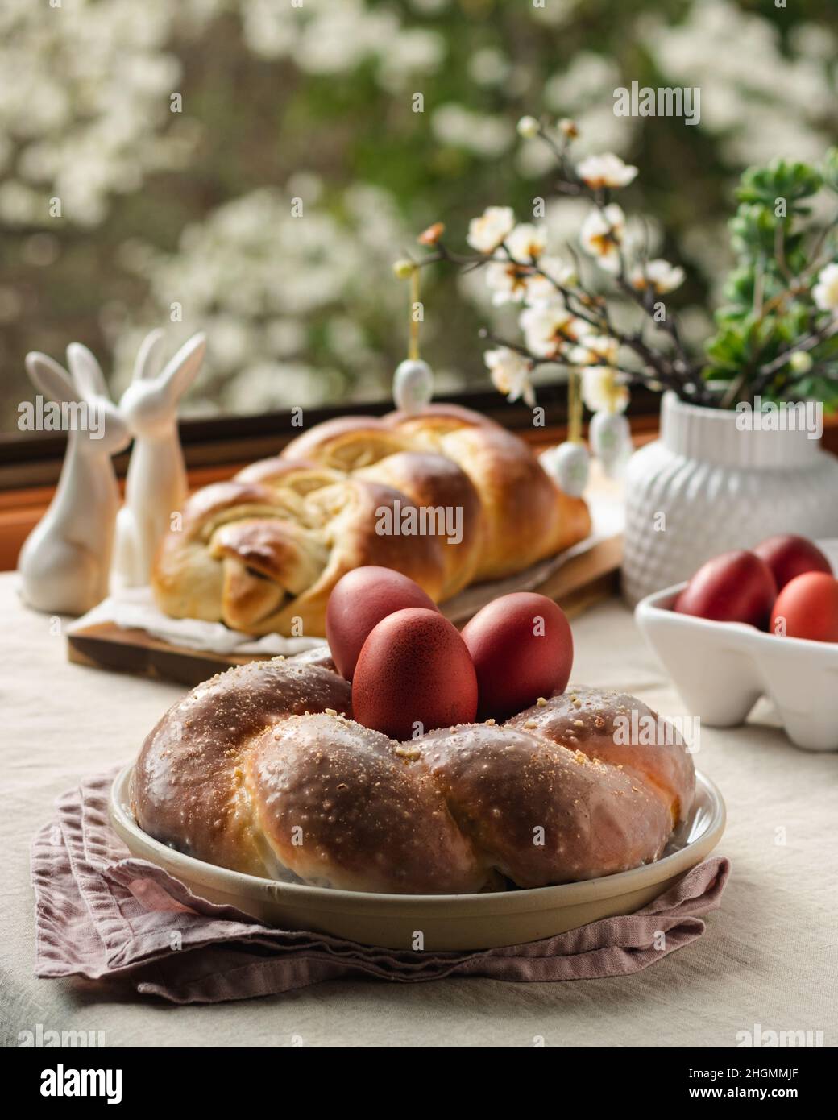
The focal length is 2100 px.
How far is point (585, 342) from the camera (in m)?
1.15
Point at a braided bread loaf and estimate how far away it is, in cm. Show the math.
Pixel: (404, 798)
Endpoints: (135, 771), (691, 802)
Size in the image = √((691 - 135)² + (802 - 771)²) = 557 px
Physical size ≈ 19.1 cm
Distance = focal length · physical size / size in the image = 2100 · 19.1 / 557 = 72.0 cm
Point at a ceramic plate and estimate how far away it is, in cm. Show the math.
Pixel: (433, 910)
Endpoints: (138, 856), (716, 842)
Size in the image = √((716 - 138)² + (856 - 842)²) = 578 px
Physical size ≈ 19.6 cm
Distance = focal length · physical size / size in the image = 2100 · 19.6 / 578 = 71.2 cm
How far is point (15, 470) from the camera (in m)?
1.41
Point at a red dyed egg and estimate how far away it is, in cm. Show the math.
Pixel: (519, 652)
Endpoints: (499, 718), (537, 595)
Size in the image = √((537 - 499)² + (718 - 595)²) = 129 px
Physical size ≈ 4.8 cm
Distance = focal length · physical size / size in the image = 2100 · 4.8 / 129 = 78.1 cm
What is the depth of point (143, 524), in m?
1.15
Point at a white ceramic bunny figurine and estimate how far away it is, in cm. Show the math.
Pixel: (79, 491)
Endpoints: (68, 611), (85, 347)
Size in the image = √((85 - 68)² + (611 - 347)²) = 265 px
Physical size ≈ 14.7 cm
Distance = focal length · physical size / size in the image = 2100 · 14.7 / 265 = 116.5 cm
